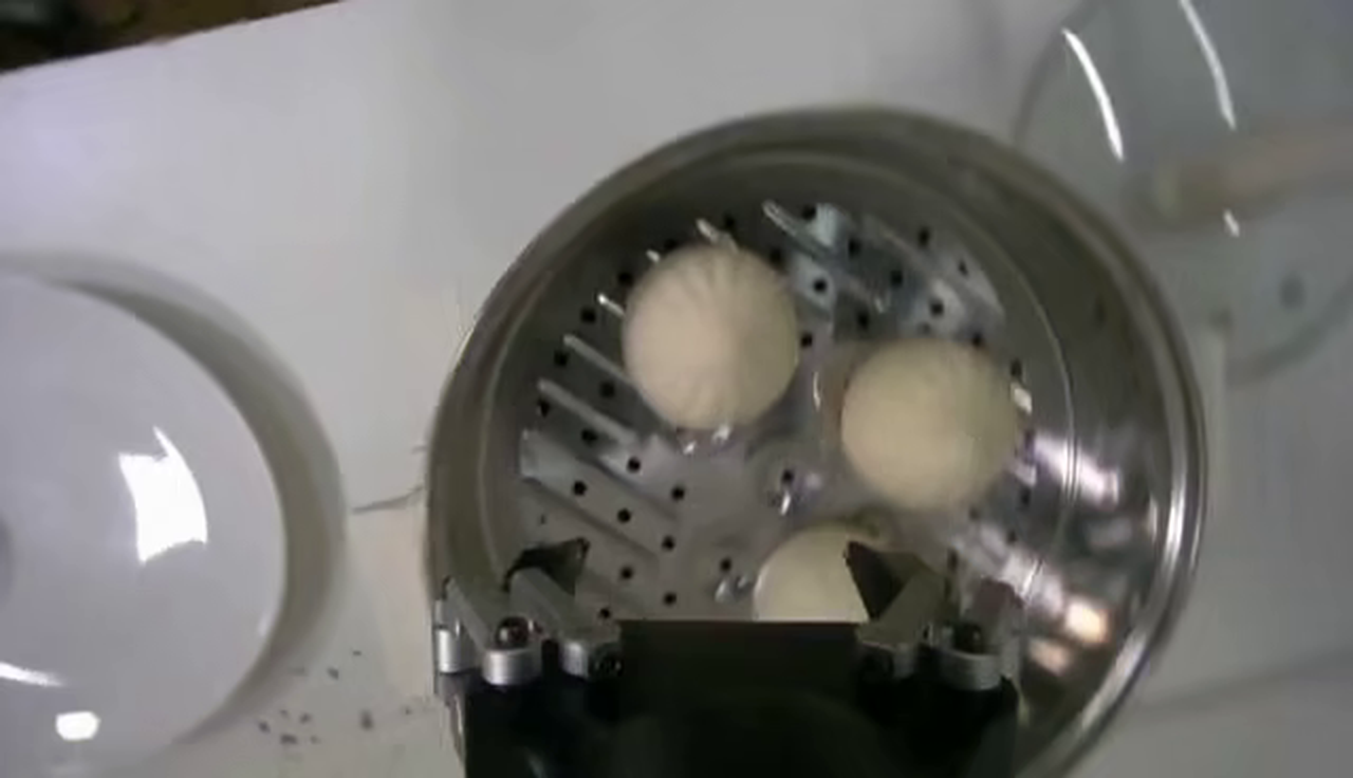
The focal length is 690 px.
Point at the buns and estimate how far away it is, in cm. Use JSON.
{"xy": [713, 335], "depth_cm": 27.0}
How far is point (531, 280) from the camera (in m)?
0.236
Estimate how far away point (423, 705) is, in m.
0.490
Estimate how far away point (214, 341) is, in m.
0.435
